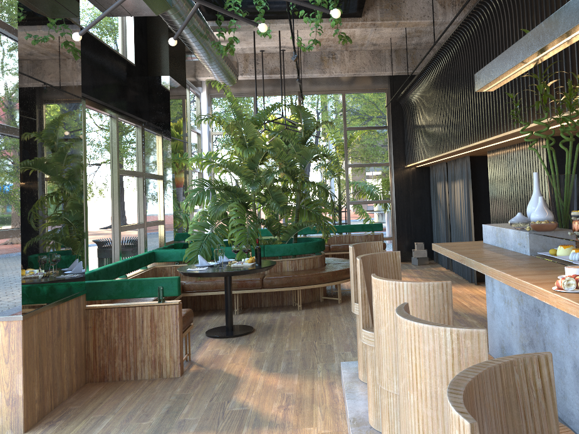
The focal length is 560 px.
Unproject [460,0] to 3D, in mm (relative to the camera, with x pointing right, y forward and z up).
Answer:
(2476, 7690, 3153)

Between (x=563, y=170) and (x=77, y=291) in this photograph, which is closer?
(x=77, y=291)

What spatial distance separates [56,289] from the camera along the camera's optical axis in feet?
14.9

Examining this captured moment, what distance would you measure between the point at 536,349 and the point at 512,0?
3.32 m

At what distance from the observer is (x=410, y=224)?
11.8 metres

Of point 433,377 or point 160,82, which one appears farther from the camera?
point 160,82

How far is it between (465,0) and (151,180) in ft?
17.0

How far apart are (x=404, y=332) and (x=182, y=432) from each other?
261 centimetres

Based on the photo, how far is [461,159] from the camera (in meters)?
8.93

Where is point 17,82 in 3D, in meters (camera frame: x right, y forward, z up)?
(-1.85, 3.97, 0.93)

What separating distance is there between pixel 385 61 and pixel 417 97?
1.42 meters

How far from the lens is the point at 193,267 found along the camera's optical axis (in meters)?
6.53

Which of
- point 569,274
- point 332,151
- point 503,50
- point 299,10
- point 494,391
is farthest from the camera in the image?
point 332,151

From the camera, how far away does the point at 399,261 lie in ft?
11.7

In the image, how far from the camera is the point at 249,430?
12.4 ft

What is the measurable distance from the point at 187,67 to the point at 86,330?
668 cm

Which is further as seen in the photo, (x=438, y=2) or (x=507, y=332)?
(x=438, y=2)

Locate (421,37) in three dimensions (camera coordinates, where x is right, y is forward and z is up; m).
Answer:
(2.51, 10.23, 3.43)

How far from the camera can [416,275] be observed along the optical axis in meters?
9.89

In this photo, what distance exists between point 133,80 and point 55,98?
115 inches

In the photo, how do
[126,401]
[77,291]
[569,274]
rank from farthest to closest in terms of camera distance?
[77,291] > [126,401] > [569,274]

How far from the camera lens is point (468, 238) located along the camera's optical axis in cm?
869

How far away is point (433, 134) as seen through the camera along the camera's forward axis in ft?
29.0
